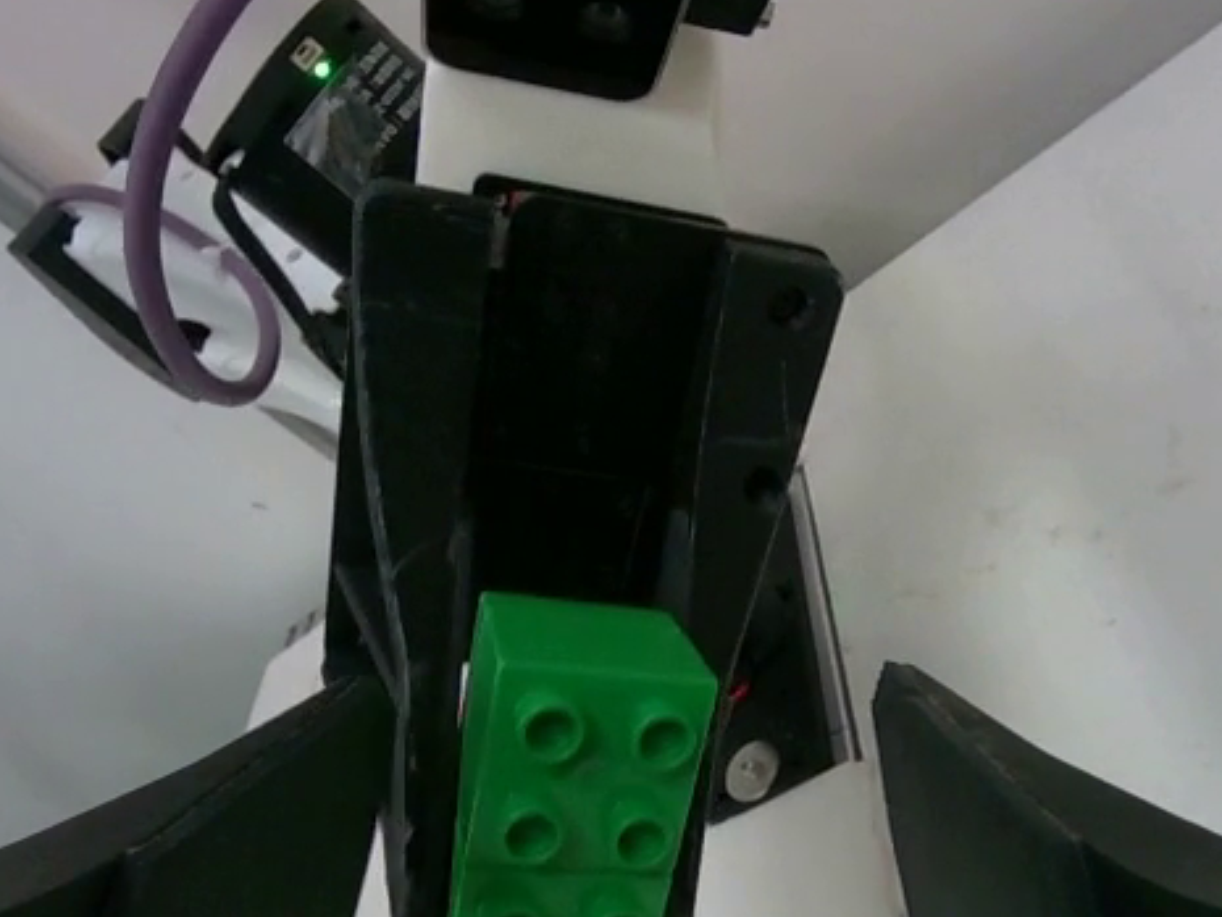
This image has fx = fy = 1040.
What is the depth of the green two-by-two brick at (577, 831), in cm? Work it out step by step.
Real span ≈ 3.1 cm
Endpoints: (457, 815), (676, 846)
Span in the image = √((676 − 457)² + (846 − 815)²) = 221 px
Distance = focal length × real span / span in the image = 1040 × 3.1 / 221 = 14.6 cm
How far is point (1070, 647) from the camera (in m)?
0.403
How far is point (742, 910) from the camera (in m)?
0.439
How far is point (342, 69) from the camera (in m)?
0.246
